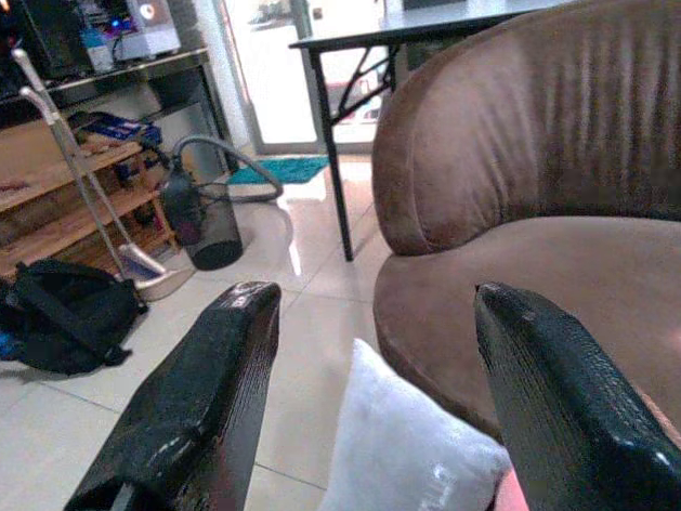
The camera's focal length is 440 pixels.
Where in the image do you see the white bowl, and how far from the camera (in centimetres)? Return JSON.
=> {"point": null, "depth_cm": null}
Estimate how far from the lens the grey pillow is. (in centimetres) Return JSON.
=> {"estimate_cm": 51.4}
